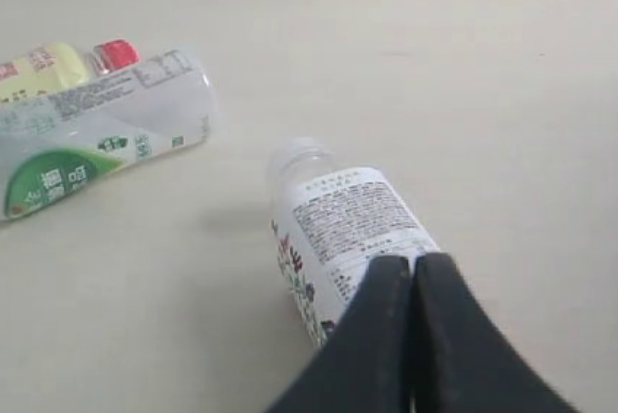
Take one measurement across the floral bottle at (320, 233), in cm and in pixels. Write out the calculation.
Actual size ≈ 6.3 cm
Opposite edges: (280, 266), (385, 180)
Size in pixels = √((385 − 280)² + (266 − 180)²) = 136 px
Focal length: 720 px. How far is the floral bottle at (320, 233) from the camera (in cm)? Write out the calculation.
Distance from the camera = focal length × actual size / size in pixels = 720 × 6.3 / 136 = 33.4 cm
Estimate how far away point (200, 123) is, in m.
0.473
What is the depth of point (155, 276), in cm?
38.1
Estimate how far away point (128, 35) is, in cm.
61.6
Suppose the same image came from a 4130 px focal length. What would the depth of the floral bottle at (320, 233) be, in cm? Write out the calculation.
Distance from the camera = focal length × actual size / size in pixels = 4130 × 6.3 / 136 = 191.3 cm
